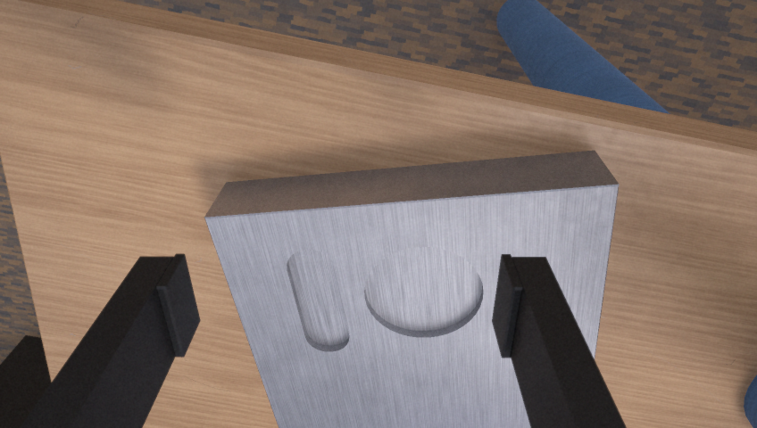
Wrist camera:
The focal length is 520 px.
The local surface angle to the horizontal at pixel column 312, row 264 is 0 deg.
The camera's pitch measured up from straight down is 32 deg.
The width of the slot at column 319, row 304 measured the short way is 0.02 metres.
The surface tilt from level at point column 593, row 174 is 90 deg.
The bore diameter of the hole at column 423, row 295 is 0.05 metres.
